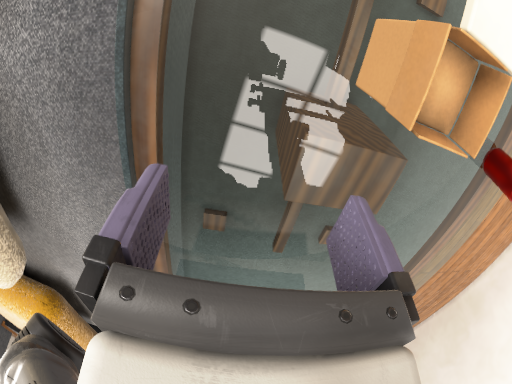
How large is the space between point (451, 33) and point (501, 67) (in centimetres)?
6.3

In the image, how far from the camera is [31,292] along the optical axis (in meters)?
0.549

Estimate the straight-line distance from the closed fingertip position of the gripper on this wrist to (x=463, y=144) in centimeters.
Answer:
24.7

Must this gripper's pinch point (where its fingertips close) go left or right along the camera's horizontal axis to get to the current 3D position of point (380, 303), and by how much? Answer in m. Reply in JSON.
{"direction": "right", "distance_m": 0.040}

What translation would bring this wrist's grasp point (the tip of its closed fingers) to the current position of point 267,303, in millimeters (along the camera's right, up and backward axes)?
(3, -22, 69)

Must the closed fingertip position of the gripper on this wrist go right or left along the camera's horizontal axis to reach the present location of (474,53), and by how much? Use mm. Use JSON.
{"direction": "right", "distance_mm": 215}

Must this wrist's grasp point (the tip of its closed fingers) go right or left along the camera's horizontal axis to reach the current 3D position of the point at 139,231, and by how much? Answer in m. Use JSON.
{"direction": "left", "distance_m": 0.044}

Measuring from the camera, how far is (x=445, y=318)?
6.433 feet

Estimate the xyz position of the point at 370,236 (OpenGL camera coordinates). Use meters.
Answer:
(0.052, -0.020, -0.101)

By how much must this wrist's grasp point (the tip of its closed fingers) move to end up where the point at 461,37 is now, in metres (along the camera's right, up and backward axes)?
(0.175, 0.140, 0.005)

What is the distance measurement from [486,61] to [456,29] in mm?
74

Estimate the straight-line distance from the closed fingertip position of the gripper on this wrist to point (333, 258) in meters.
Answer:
0.053

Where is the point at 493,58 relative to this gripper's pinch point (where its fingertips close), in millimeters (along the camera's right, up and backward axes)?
(209, 126, 12)

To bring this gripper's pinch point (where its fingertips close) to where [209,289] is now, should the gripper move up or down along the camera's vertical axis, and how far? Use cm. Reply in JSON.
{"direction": "down", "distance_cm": 1.8}

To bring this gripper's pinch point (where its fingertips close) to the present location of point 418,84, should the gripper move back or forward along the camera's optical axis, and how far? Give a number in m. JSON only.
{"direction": "forward", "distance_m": 0.028}

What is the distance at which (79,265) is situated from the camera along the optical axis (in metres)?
0.648

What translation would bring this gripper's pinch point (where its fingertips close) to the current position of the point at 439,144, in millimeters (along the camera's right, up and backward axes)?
(168, 52, -47)

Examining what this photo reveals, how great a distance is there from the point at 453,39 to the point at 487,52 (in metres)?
0.040

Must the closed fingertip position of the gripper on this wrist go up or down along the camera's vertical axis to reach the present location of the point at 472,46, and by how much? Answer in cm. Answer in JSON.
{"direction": "up", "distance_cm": 13.8}

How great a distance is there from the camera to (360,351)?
0.181ft
